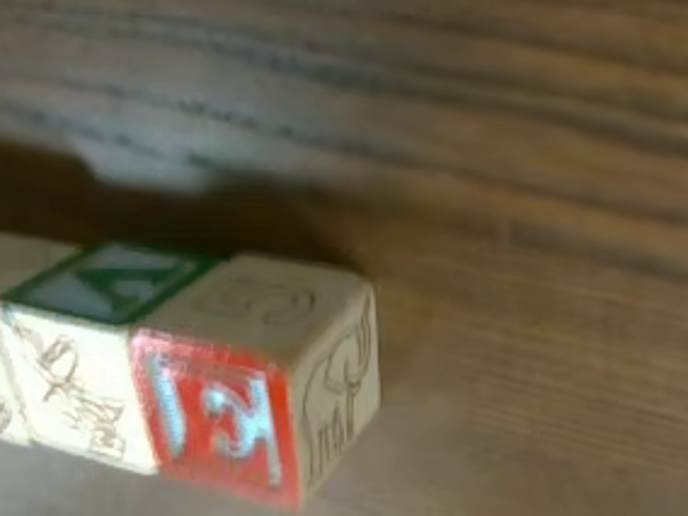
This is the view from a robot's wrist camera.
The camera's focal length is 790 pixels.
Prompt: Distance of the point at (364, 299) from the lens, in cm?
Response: about 14 cm

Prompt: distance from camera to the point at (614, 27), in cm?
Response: about 10 cm

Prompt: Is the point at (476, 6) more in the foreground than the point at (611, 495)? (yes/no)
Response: yes

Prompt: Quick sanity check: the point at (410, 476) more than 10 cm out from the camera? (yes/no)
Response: yes

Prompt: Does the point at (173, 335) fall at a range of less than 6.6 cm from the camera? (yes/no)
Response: no

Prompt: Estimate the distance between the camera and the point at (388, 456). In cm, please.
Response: about 16 cm

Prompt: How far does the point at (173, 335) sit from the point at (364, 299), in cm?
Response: about 3 cm

